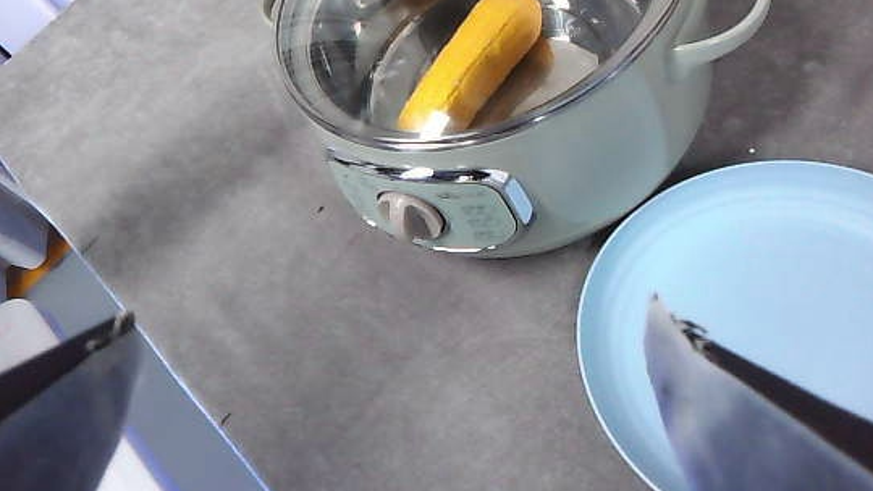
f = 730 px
- In this photo, which way should my eyes move to go from the steamer to the yellow-orange corn, left or right?
- Left.
- With col = 1 - int(2 * x / width), which index would the steamer get, column 1 or column 0?
- Column 0.
- Scanning this photo from bottom to top, which of the steamer or the yellow-orange corn do you reach last?
- The yellow-orange corn.
- Was the camera aimed too far right to have the plate @ (x=775, y=309) centred?
- No.
